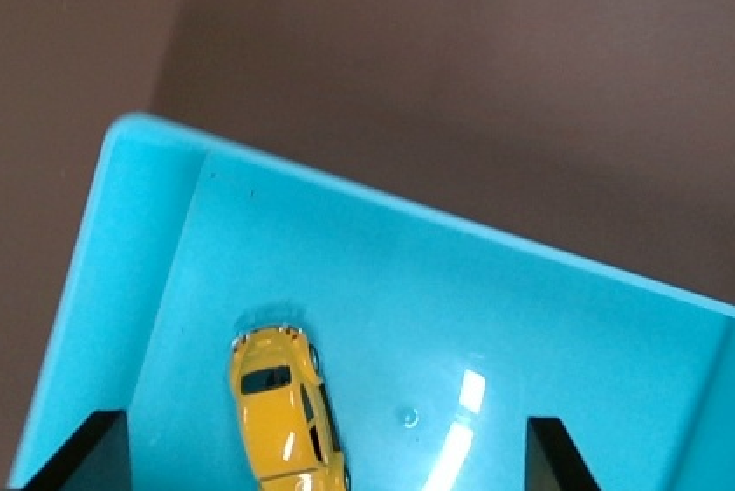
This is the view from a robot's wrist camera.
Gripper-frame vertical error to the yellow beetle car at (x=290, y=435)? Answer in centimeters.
down by 8.7cm
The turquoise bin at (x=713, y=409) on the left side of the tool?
no
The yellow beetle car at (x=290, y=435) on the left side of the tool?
yes
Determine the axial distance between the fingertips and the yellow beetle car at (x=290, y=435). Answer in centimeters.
16.8cm
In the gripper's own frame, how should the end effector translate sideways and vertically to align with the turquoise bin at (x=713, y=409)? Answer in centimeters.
right by 18.6cm, down by 7.8cm
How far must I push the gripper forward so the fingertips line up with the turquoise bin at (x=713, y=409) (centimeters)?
17.4cm
